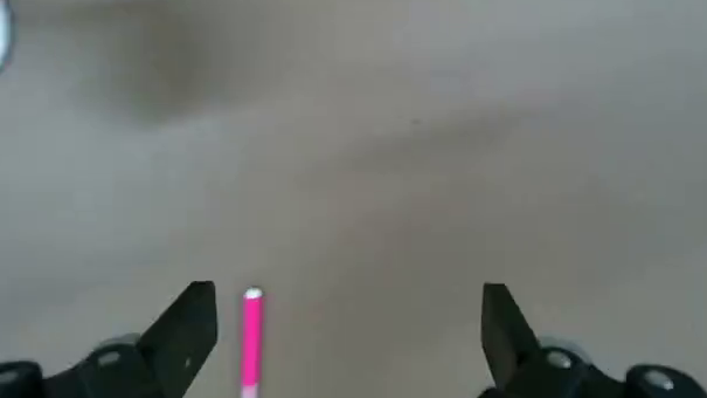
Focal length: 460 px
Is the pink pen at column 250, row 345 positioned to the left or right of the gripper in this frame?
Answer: left
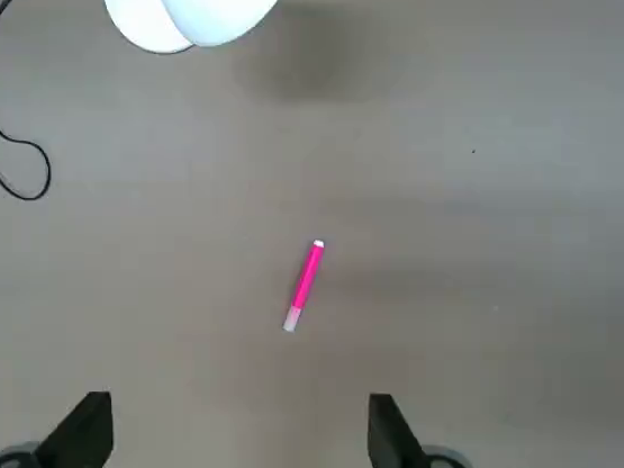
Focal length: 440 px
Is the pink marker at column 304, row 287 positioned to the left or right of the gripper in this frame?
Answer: right
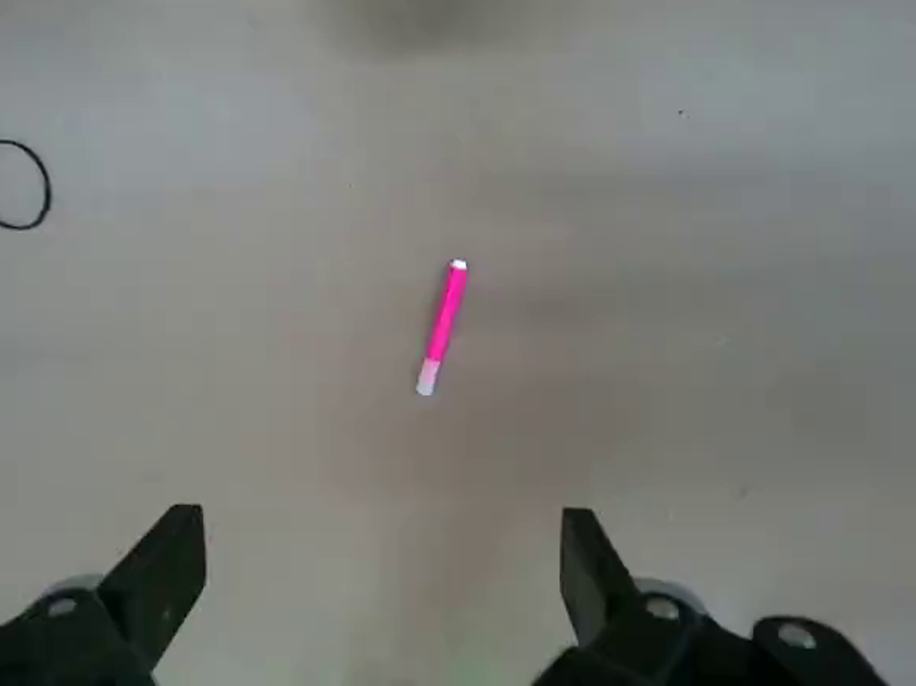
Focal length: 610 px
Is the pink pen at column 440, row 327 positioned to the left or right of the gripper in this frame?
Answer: right
